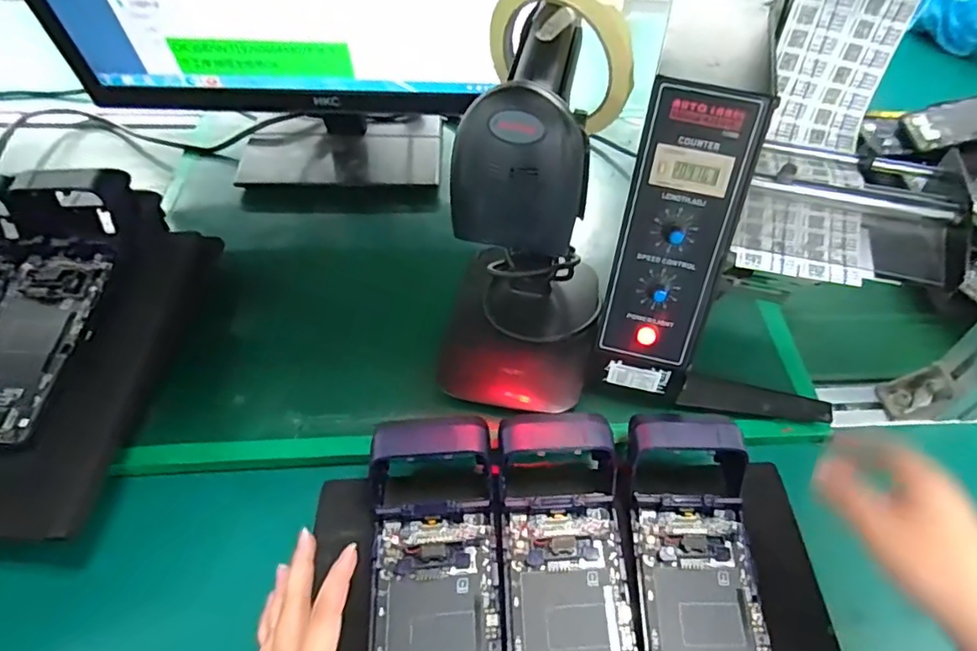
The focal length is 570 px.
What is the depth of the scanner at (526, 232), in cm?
38.7
